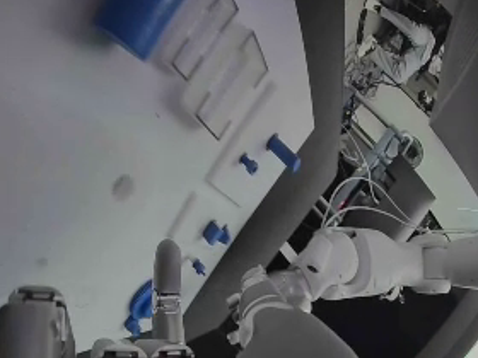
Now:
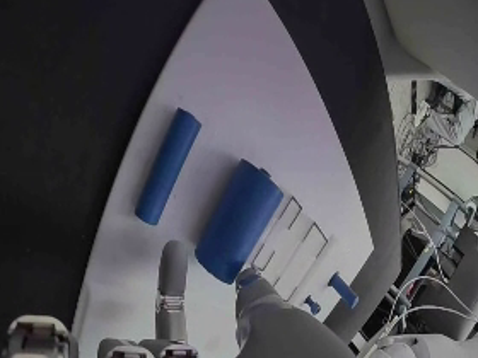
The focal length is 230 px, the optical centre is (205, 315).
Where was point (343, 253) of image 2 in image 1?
[283, 110]
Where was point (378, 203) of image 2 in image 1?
[323, 72]
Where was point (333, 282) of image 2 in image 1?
[272, 144]
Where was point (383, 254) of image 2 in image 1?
[322, 141]
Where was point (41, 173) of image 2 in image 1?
out of view
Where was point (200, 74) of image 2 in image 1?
out of view
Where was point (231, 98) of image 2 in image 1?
out of view
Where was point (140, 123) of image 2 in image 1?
out of view
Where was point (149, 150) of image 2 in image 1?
out of view
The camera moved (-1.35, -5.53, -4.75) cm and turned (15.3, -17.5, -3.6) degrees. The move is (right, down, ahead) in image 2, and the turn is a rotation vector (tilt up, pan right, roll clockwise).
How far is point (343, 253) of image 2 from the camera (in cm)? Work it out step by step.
Same point in image 1: (283, 110)
Lens distortion: too large to triangulate
Estimated depth ~ 27.2 cm
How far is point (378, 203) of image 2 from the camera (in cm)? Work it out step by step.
Same point in image 1: (323, 72)
Lens distortion: too large to triangulate
Estimated depth ~ 26.4 cm
